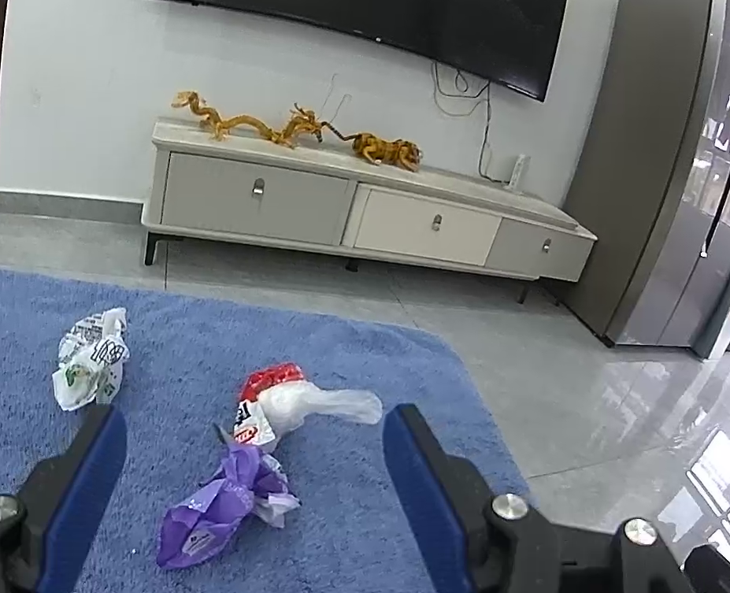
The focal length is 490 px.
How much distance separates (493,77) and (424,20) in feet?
1.202

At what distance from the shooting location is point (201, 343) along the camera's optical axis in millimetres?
403

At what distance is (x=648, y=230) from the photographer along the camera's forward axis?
1766 mm

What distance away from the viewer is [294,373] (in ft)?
1.246

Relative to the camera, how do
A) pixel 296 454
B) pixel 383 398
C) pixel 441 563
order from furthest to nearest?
pixel 383 398
pixel 296 454
pixel 441 563

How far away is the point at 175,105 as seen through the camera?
1.289m

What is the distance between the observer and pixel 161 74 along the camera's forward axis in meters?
1.350

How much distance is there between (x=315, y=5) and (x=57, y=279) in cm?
133.9

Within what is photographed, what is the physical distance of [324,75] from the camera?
1.547 m

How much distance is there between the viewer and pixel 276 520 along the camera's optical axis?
0.875 feet

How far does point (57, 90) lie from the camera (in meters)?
1.245

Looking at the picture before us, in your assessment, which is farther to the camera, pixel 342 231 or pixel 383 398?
pixel 342 231

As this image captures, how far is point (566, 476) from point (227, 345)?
1.075 m

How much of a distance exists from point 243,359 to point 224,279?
1.107 meters

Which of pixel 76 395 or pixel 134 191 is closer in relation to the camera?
pixel 76 395

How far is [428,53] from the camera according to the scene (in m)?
1.573

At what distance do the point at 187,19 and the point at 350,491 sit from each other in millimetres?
1509

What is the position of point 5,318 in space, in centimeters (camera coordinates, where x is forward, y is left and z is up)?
(33.6, 31.0, -2.2)

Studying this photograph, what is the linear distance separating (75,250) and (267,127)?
0.738m

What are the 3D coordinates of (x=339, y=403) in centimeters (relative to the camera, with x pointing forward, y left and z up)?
(32.2, 1.6, -7.2)

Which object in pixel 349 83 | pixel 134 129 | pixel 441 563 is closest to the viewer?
pixel 441 563

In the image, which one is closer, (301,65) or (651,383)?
(301,65)

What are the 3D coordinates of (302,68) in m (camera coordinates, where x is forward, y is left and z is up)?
(1.507, 0.186, 0.776)
